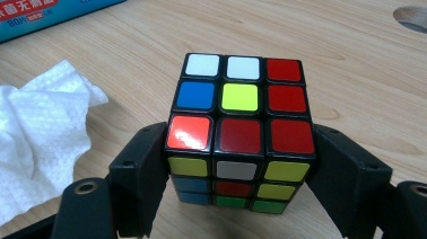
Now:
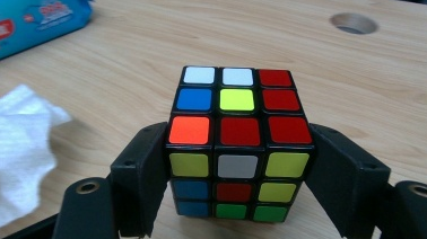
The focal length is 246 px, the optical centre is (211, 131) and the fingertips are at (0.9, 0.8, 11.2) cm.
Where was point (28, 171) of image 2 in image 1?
[65, 150]
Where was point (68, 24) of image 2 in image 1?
out of view
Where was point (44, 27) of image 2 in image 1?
out of view
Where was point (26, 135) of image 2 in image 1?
[65, 115]
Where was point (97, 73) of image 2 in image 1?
[136, 52]
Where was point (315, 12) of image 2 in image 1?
[377, 4]
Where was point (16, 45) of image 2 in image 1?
[60, 15]
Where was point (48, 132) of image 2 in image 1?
[85, 114]
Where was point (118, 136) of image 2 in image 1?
[150, 120]
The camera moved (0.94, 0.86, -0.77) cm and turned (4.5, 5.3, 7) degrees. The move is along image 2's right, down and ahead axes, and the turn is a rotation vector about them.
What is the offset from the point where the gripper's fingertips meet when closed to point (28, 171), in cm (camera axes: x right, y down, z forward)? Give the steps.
In image 1: (65, 150)
Lens distortion: small
With the camera's turn undone = (65, 150) rotated by (-4.5, -5.3, -7) degrees = (35, 192)
Disparity in y = 192 − 171 = 21 px
Pixels from centre = 192 − 131 = 61 px
Depth = (focal length × move down − pixels from centre × move ahead) ÷ disparity = (246 × 0.86 − 61 × (-0.77)) ÷ 21 = (211.56 − (-46.97)) ÷ 21 = 258.53 ÷ 21 = 12.3 cm
Right of the camera = (x − centre x) × depth ÷ focal length = (28 − 211) × 12.3 ÷ 246 = -9.2 cm
Down from the camera = (y − centre y) × depth ÷ focal length = (171 − 131) × 12.3 ÷ 246 = 2.0 cm
Offset = (right, down, depth) − fingertips = (-9.2, 2.0, 12.3) − (0.9, 0.8, 11.2) = (-10.1, 1.2, 1.1) cm
Between the fingers? no
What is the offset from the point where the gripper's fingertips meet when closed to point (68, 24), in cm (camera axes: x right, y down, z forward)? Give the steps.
In image 1: out of view, so can't triangulate
Depth ≈ 25.1 cm
Right of the camera ≈ -14.8 cm
Down from the camera ≈ -11.1 cm
Offset = (right, down, depth) − fingertips = (-14.8, -11.1, 25.1) − (0.9, 0.8, 11.2) = (-15.7, -11.9, 13.9) cm
Between the fingers? no
